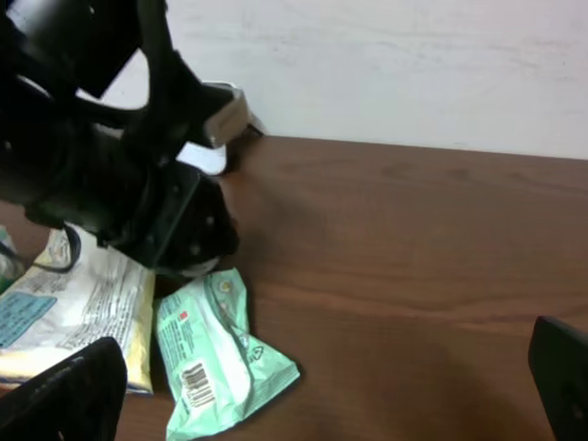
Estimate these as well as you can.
* **estimated 3D distance, the pale wall at pixel (480,61) to the table at pixel (455,256) (cm):** 28.4
* **closer: the table at pixel (455,256) or the green packet at pixel (216,355):** green packet
* **farther from camera (the surface at (312,121) vs the pale wall at pixel (480,61)):** surface at (312,121)
* **the surface at (22,252) depth estimate (cm):** 38.6
* **the surface at (305,371) distance from viewpoint (cm):** 27.0
* **the surface at (293,32) camera distance (cm):** 52.7
